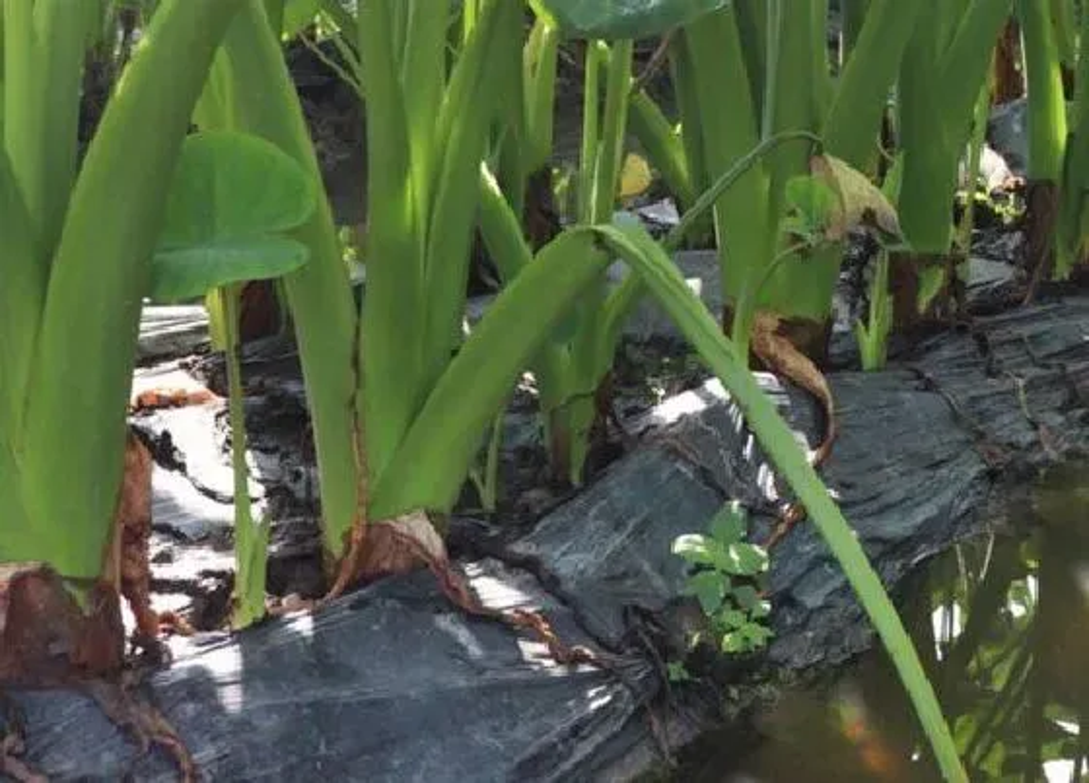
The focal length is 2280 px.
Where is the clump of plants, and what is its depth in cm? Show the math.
Pixel: (728, 583)
Opposite edges: (716, 515), (739, 651)
Size in pixels = √((739 − 716)² + (651 − 515)²) = 138 px
True size ≈ 10.6 cm
Distance = focal length × true size ÷ size in pixels = 2280 × 10.6 ÷ 138 = 175.1 cm
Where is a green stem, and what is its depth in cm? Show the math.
Pixel: (244, 504)
Opposite edges: (228, 286), (251, 620)
Size in pixels = √((251 − 228)² + (620 − 286)²) = 335 px
True size ≈ 23.4 cm
Distance = focal length × true size ÷ size in pixels = 2280 × 23.4 ÷ 335 = 159.3 cm
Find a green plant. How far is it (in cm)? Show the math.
Pixel: (226, 257)
Opposite edges: (230, 133), (242, 626)
Size in pixels = √((242 − 230)² + (626 − 133)²) = 493 px
True size ≈ 31.7 cm
Distance = focal length × true size ÷ size in pixels = 2280 × 31.7 ÷ 493 = 146.6 cm
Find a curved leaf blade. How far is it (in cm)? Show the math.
Pixel: (222, 265)
Opposite edges: (152, 278), (308, 249)
Size in pixels = √((308 − 152)² + (278 − 249)²) = 159 px
True size ≈ 9.9 cm
Distance = focal length × true size ÷ size in pixels = 2280 × 9.9 ÷ 159 = 142.0 cm
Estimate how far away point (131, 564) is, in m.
1.54
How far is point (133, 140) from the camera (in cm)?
136.9
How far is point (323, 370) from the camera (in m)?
1.65
